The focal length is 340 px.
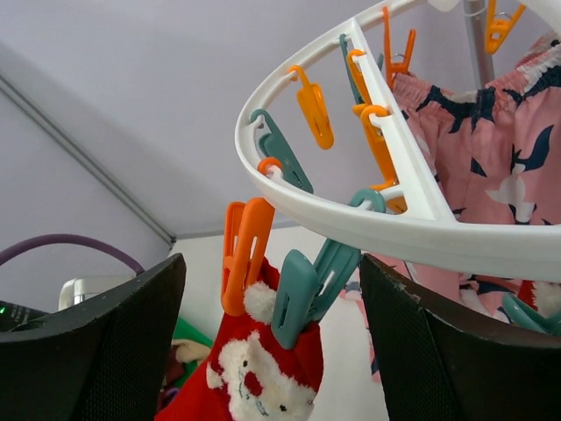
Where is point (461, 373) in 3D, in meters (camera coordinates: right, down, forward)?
(0.036, 0.032, 0.068)

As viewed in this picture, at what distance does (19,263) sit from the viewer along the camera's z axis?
78.1 centimetres

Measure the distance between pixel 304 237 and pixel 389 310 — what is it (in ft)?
2.35

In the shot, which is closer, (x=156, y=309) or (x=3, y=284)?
(x=156, y=309)

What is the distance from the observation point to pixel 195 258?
0.97 m

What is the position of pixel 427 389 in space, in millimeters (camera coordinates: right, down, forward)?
(36, 43, 82)

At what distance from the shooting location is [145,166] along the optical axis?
0.89 meters

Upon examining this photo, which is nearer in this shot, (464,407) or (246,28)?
(464,407)

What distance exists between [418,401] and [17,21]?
2.912 ft

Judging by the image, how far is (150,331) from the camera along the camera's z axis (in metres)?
0.11

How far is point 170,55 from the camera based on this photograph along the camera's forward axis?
62.4 centimetres

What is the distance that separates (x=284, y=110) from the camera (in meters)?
0.65

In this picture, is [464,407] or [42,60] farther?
[42,60]

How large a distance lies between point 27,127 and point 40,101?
73mm

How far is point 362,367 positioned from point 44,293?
750 millimetres

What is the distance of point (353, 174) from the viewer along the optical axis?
0.73 meters

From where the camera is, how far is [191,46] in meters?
0.60
